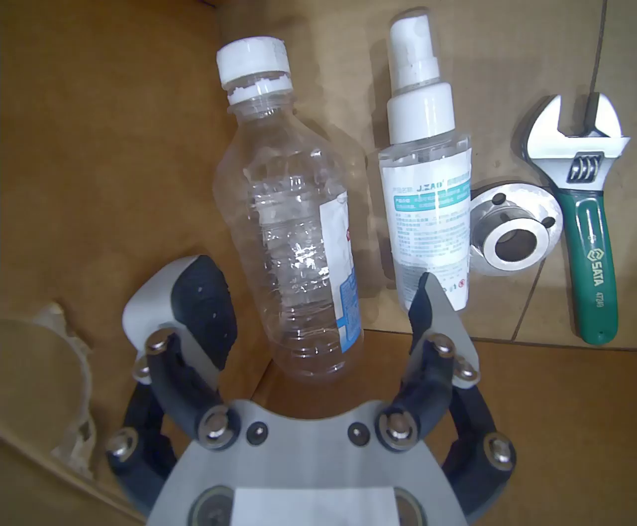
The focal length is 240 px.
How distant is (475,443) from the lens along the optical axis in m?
0.06

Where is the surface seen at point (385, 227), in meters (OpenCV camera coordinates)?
(0.052, -0.026, 0.163)

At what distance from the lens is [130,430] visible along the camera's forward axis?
6.6cm

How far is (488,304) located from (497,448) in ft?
0.44

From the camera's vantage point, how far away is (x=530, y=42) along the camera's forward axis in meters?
0.10

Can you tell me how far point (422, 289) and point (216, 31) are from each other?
0.609 ft

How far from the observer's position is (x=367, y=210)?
0.16m

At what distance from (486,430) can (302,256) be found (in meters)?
0.09

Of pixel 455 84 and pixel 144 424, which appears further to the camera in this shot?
pixel 455 84

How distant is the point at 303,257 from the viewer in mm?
117

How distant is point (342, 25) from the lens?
4.48 inches

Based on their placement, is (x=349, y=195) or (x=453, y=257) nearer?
(x=453, y=257)

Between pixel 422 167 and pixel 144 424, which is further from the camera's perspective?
pixel 422 167

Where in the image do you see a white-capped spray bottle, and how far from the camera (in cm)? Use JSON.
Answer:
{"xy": [427, 198], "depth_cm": 11.3}

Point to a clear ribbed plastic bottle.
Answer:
[287,239]

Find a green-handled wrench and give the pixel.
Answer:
(581, 214)

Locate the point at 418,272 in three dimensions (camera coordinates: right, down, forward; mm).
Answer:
(61, 4, 133)

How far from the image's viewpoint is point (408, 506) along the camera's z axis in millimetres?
46

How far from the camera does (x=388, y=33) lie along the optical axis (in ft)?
0.36

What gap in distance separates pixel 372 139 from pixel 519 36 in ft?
0.26

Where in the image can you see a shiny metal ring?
(513,229)
